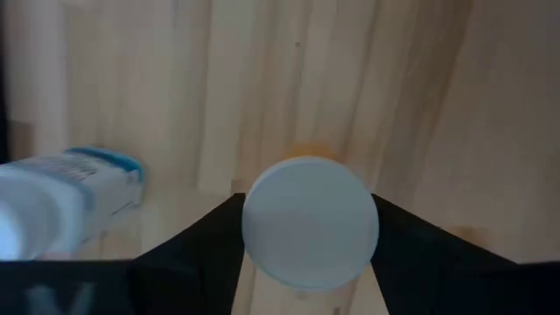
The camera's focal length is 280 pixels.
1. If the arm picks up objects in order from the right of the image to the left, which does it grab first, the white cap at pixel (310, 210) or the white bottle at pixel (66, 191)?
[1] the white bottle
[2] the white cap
[2]
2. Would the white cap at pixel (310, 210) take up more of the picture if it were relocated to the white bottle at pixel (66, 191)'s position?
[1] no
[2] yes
[1]
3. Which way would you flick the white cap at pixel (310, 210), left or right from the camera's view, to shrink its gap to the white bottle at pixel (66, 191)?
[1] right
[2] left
[2]
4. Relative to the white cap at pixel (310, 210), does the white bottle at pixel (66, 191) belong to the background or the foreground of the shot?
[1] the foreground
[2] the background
[2]
